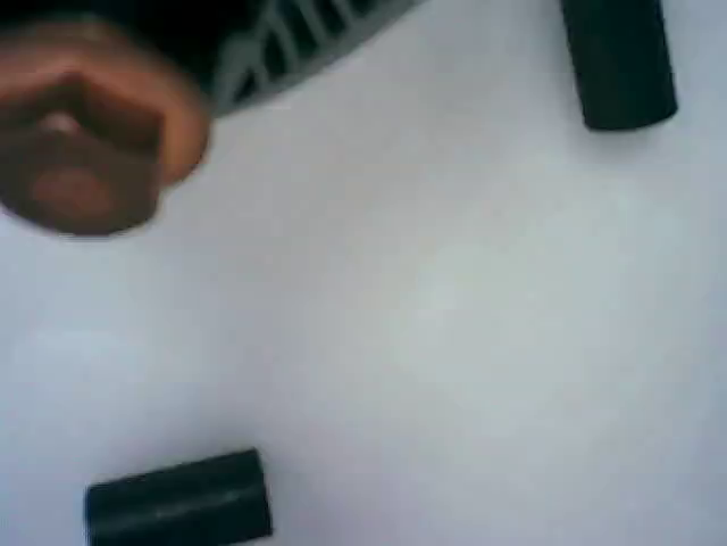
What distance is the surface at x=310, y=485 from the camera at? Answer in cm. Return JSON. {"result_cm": 21.2}
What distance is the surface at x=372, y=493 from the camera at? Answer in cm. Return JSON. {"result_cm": 21.1}
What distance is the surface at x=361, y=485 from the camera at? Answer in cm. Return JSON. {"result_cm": 21.2}
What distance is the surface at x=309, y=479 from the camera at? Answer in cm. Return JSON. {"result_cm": 21.3}
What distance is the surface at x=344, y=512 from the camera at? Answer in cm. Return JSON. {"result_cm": 20.8}
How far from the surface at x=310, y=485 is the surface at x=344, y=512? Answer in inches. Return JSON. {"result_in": 0.7}
